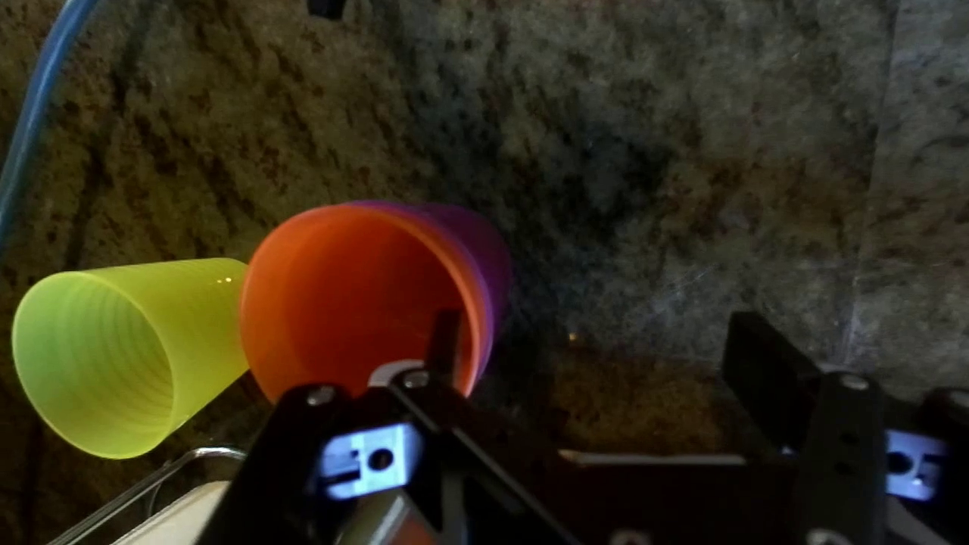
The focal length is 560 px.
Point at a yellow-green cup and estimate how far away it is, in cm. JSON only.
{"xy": [129, 356], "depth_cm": 25.6}
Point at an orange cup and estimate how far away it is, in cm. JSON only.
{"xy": [372, 263], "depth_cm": 21.8}
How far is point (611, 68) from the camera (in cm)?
22.7
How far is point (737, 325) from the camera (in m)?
0.155
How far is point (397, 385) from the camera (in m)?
0.116
